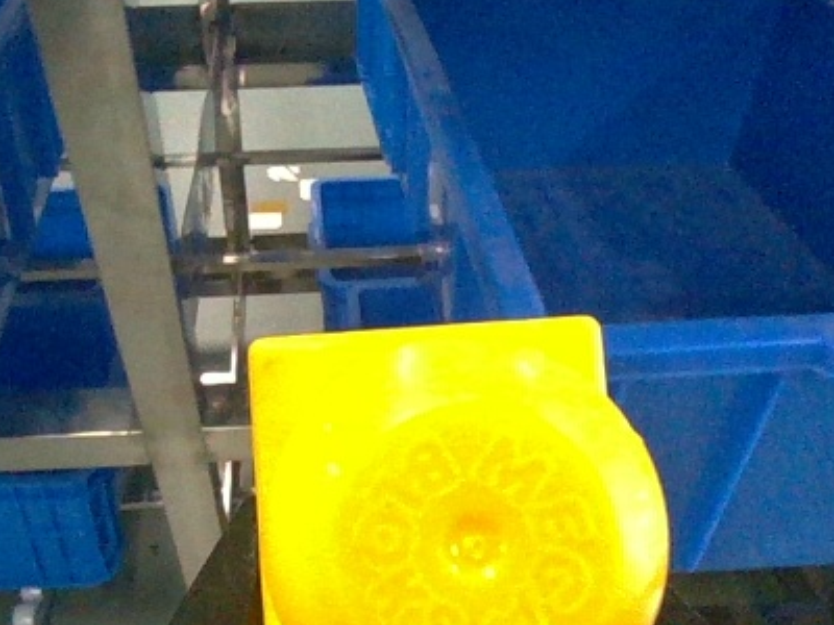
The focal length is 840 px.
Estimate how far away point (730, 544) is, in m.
0.419
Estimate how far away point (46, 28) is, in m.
0.335
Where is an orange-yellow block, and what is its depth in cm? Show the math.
Location: (451, 563)
Opposite edges: (262, 587), (668, 566)
Span in the image = √((668 − 262)² + (587 − 566)²) = 407 px
Real span ≈ 3.2 cm
Distance = focal length × real span ÷ span in the image = 840 × 3.2 ÷ 407 = 6.6 cm
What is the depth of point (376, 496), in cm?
6.4
